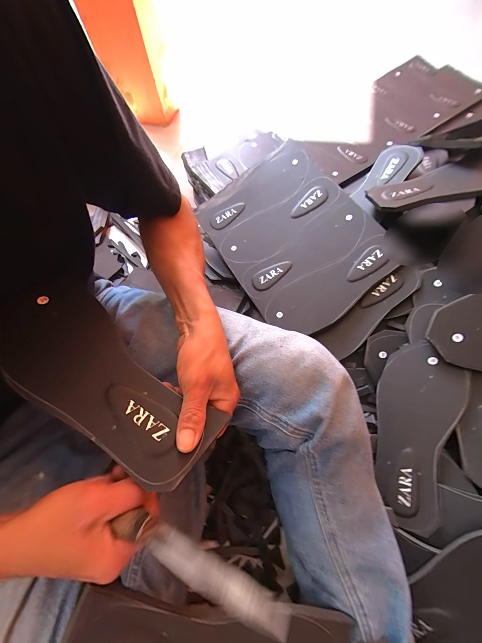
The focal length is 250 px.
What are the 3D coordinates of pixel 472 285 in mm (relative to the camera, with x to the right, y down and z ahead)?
(344, -53, 375)

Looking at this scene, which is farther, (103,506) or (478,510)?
(478,510)

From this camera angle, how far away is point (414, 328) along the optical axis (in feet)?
1.289

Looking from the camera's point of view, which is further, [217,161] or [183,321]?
[217,161]

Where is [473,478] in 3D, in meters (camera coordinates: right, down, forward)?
(0.293, 0.198, 0.319)

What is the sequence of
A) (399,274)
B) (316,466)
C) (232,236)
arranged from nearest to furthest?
1. (316,466)
2. (399,274)
3. (232,236)

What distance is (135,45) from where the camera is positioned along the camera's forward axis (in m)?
0.717

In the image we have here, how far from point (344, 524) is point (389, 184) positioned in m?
0.523

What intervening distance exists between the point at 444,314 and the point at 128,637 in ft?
1.582

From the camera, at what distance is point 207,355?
0.771 feet

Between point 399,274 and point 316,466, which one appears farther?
point 399,274

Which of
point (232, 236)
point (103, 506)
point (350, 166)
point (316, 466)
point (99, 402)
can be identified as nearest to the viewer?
point (103, 506)

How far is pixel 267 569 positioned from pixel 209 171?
2.433 ft

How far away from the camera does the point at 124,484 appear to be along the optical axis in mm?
207

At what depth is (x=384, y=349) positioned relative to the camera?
16.14 inches

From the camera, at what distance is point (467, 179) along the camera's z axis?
0.418 meters

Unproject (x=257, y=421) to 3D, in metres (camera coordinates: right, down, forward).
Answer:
(0.017, 0.105, 0.266)

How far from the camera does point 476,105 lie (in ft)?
2.039

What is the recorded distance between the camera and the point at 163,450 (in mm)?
216

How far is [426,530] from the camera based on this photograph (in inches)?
12.37

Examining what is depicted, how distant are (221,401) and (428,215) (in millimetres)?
445

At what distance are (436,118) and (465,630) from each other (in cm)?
92.6

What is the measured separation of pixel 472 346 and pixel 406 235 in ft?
0.656
